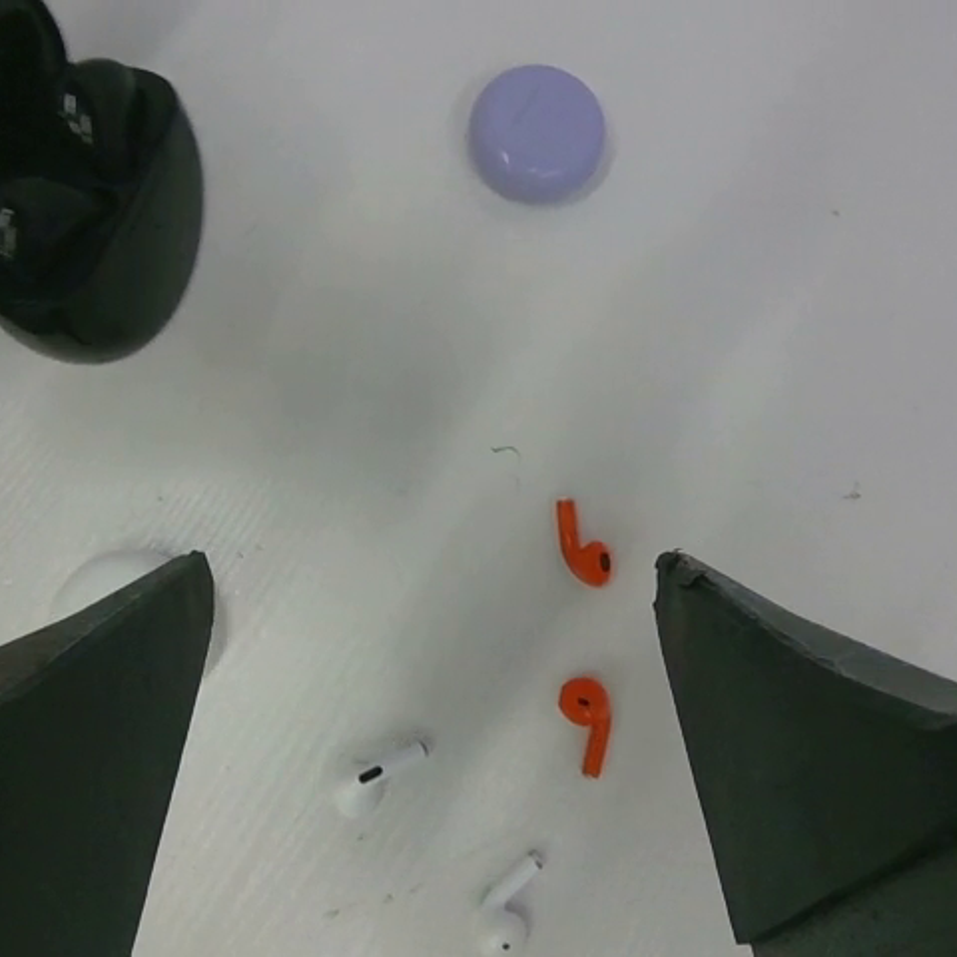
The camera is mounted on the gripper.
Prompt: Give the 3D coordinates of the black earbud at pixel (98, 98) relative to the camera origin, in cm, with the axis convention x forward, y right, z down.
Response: [11.6, -5.2, -5.7]

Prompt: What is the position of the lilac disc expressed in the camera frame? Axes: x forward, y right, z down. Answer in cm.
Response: [27.2, 3.3, -12.5]

